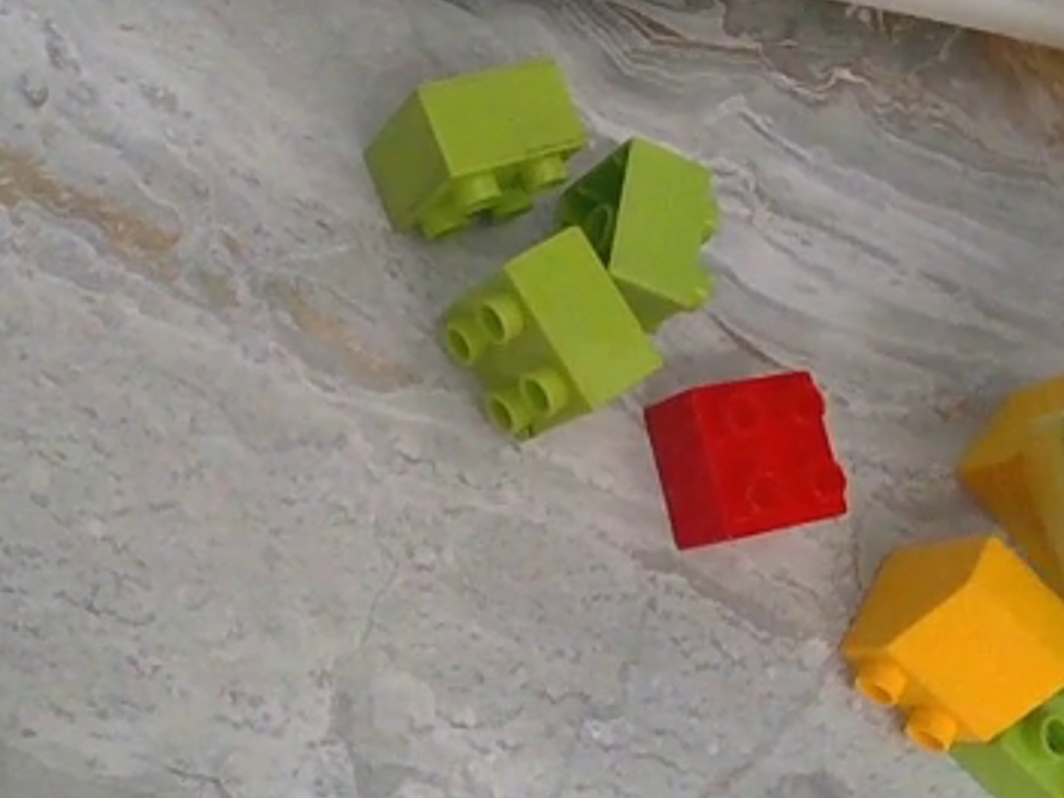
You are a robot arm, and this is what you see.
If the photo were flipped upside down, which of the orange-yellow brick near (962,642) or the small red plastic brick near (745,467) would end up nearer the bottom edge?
the small red plastic brick
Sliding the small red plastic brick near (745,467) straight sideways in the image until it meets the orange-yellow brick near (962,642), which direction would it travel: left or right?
right
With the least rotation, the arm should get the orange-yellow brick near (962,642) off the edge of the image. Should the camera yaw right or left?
left
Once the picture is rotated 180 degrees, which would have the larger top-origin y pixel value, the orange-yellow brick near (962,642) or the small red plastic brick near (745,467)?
the small red plastic brick
